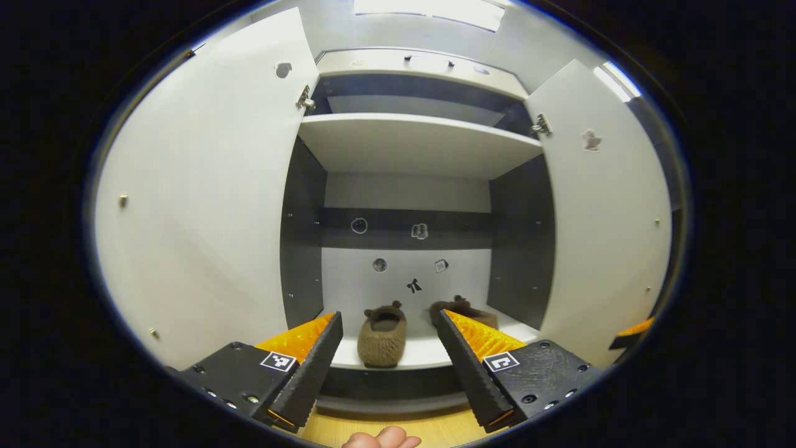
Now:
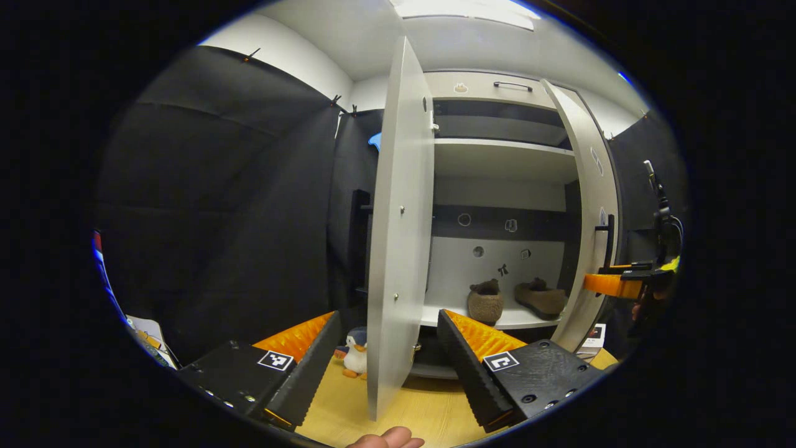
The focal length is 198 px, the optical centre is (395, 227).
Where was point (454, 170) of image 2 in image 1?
[345, 163]
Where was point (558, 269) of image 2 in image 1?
[485, 283]
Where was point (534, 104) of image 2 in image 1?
[455, 77]
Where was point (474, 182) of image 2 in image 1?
[372, 179]
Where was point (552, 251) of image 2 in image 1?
[475, 261]
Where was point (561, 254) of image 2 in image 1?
[488, 265]
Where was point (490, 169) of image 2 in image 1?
[390, 161]
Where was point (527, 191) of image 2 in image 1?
[441, 189]
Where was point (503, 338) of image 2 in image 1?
on the gripper
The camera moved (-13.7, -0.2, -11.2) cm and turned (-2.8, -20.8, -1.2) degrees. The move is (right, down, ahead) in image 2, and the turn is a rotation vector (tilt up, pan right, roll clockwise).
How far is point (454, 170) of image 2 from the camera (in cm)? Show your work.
Same point in image 1: (345, 163)
Lens distortion: too large to triangulate
Depth by eye: about 59.5 cm
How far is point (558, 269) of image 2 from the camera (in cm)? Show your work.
Same point in image 1: (485, 283)
Lens distortion: too large to triangulate
Depth by eye: about 51.6 cm
